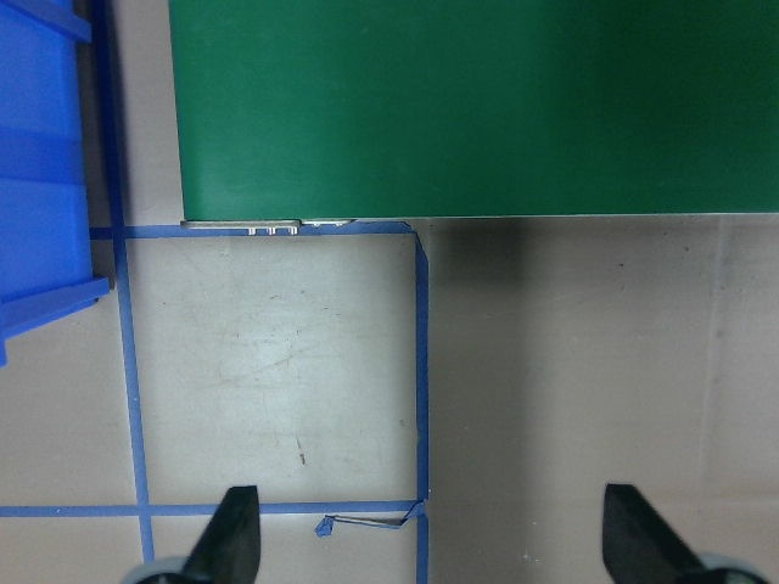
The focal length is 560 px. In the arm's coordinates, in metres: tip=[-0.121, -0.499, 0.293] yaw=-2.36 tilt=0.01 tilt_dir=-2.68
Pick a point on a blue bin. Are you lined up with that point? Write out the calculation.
Blue bin: at (46, 280)
Spot straight below the gripper: (406, 321)
Error right in the picture: about -0.248 m
Error up in the picture: about 0.046 m
Picture right, in the arm's axes = (cos(yaw), sin(yaw)) = (cos(-2.36), sin(-2.36)) = (-0.710, -0.704)
Picture up, in the arm's axes = (-sin(yaw), cos(yaw)) = (0.704, -0.710)
Move = error right * picture right + error up * picture up = -0.248 * (-0.710, -0.704) + 0.046 * (0.704, -0.710) = (0.208, 0.142) m
Target = tip + move = (-0.121, -0.499) + (0.208, 0.142) = (0.087, -0.357) m
Length of the move = sqrt(0.208^2 + 0.142^2) = 0.252 m
Lined up (within 0.02 m)? 0.252 >= 0.02, so no
